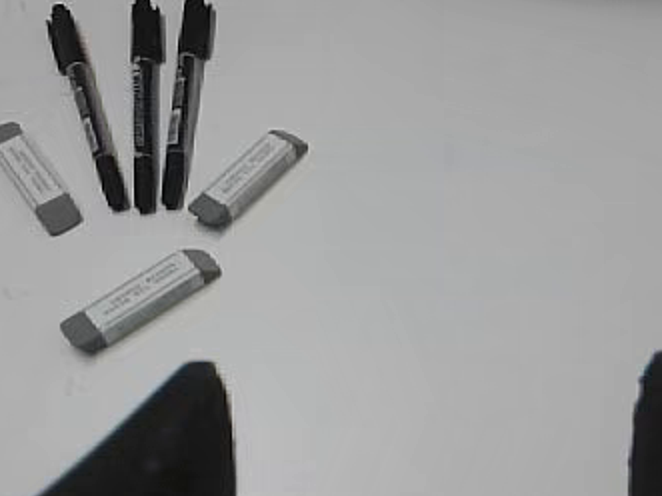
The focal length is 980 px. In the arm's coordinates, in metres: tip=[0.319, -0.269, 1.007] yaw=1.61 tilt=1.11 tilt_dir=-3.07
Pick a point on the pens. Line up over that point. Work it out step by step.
Pens: at (145, 101)
Where the gripper would land: below the image
Error right in the image ≈ -0.137 m
Error up in the image ≈ 0.271 m
Image right, in the arm's axes = (cos(yaw), sin(yaw)) = (cos(1.61), sin(1.61)) = (-0.039, 0.999)
Image up, in the arm's axes = (-sin(yaw), cos(yaw)) = (-0.999, -0.039)
Move = error right * image right + error up * image up = -0.137 * (-0.039, 0.999) + 0.271 * (-0.999, -0.039) = (-0.265, -0.147) m
New position = tip + move = (0.319, -0.269) + (-0.265, -0.147) = (0.054, -0.416) m
Length of the move = sqrt((-0.265)^2 + (-0.147)^2) = 0.303 m
Lined up to begin with (within 0.02 m)? 0.303 >= 0.02, so no
